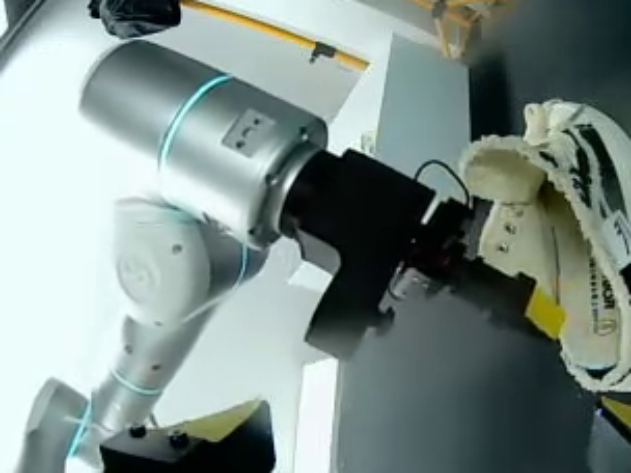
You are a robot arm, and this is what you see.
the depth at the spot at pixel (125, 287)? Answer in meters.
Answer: 0.300
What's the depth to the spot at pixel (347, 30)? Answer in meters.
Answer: 2.082
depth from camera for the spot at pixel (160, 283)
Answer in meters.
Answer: 0.297
